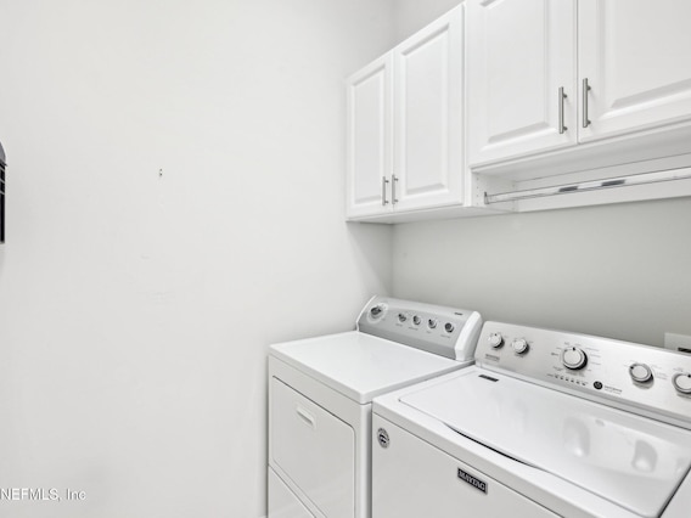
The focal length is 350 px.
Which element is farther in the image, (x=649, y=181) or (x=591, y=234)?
(x=591, y=234)

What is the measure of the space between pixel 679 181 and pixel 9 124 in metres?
2.18

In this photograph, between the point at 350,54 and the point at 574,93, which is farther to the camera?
the point at 350,54

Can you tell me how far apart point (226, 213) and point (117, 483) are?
1.15 meters

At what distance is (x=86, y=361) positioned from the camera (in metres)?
1.30

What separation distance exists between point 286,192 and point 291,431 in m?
1.09

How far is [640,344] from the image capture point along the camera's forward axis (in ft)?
3.62

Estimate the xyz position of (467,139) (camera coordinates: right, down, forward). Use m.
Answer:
(0.45, -0.45, 1.32)

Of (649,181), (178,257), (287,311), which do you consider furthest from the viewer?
(287,311)

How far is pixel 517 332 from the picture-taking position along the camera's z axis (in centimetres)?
129

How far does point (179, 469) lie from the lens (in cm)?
147

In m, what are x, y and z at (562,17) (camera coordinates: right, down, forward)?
(0.64, -0.71, 1.05)

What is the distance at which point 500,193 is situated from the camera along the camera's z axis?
140 cm

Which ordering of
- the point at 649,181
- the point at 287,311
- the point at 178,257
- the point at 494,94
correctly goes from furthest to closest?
the point at 287,311 > the point at 178,257 > the point at 494,94 > the point at 649,181

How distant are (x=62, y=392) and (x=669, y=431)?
187cm

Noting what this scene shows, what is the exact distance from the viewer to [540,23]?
43.3 inches

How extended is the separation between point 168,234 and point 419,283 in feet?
4.28

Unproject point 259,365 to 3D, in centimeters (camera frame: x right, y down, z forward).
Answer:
(-41, 51, 167)

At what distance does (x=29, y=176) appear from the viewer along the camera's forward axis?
4.01 ft

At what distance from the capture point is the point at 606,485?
0.68 metres

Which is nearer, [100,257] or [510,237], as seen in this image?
[100,257]

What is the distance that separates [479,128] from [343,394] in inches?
41.0

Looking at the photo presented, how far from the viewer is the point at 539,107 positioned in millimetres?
1112
